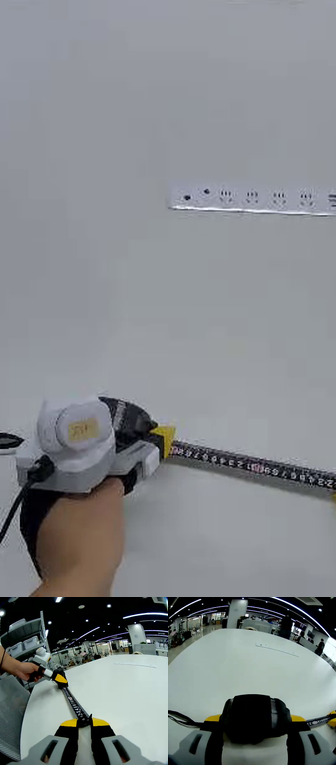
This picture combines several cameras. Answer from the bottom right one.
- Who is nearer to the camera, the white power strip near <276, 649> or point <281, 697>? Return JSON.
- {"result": "point <281, 697>"}
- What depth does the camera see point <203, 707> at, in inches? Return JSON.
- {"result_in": 4.8}
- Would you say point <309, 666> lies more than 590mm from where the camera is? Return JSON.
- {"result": false}
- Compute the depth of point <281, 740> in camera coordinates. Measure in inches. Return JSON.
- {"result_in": 3.9}
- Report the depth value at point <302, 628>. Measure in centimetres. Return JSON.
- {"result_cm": 209.8}
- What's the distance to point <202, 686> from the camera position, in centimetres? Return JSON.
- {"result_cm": 15.3}
